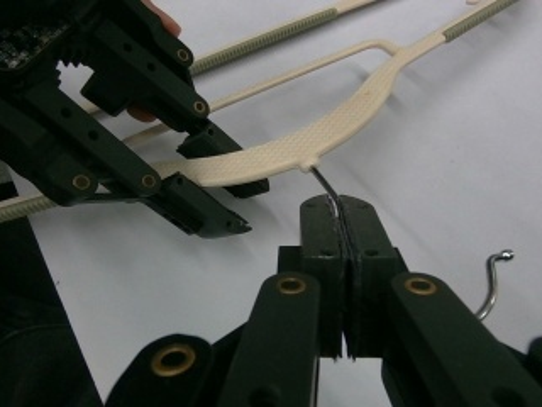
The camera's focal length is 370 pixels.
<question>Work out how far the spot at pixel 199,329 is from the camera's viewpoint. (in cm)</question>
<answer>about 16.3 centimetres</answer>
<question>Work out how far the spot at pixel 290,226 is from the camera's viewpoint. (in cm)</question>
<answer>about 17.8 centimetres</answer>
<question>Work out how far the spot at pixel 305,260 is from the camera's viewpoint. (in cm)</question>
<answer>about 7.4 centimetres</answer>
